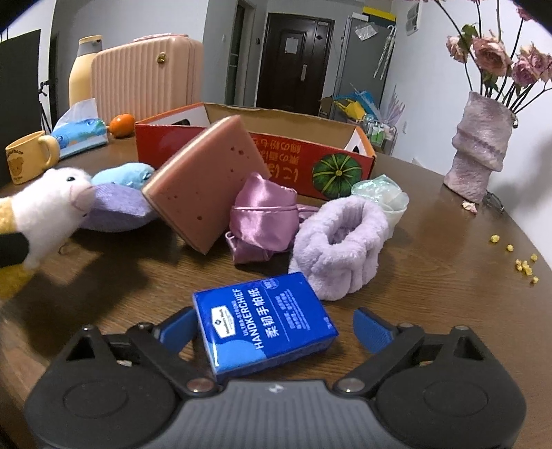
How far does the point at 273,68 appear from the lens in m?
3.88

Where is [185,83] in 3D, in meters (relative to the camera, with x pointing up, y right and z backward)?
(0.390, -0.215, -0.487)

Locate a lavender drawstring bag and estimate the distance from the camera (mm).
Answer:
[114,207], 173 mm

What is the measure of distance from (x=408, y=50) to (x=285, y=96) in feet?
10.18

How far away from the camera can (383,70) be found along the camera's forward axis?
2.22 metres

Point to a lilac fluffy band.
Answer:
[338,249]

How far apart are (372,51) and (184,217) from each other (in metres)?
3.13

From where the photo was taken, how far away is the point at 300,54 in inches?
142.69

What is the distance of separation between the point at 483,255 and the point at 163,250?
407 mm

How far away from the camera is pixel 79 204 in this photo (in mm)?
128

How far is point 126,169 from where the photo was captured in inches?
9.94

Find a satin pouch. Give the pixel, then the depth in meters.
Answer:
[262, 214], 0.186 meters

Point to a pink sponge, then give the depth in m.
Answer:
(207, 183), 0.190 m

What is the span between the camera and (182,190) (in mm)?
176

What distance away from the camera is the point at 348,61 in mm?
2243

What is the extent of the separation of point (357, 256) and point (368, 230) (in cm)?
2.7

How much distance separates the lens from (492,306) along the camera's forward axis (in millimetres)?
205

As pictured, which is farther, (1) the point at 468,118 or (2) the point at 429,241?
(1) the point at 468,118

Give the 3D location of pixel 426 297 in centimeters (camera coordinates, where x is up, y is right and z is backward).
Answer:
(-4.5, 13.9, -20.8)

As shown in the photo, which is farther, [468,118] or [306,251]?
[468,118]

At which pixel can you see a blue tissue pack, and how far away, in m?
[262, 332], 0.135 m

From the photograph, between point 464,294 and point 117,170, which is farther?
point 117,170
